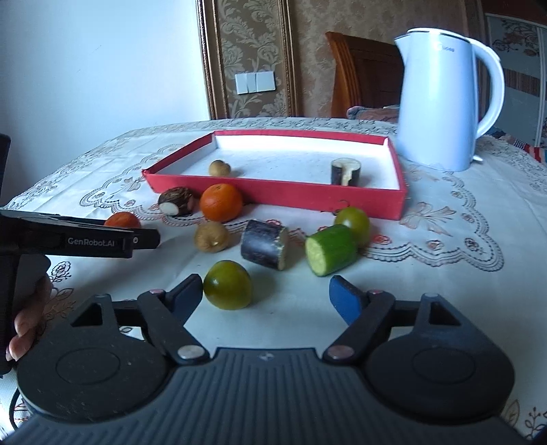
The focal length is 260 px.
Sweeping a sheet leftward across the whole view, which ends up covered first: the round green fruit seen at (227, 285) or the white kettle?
the white kettle

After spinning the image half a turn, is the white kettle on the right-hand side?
no

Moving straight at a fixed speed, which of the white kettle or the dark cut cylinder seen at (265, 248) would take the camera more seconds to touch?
the white kettle

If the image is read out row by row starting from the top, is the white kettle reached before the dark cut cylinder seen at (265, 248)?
yes

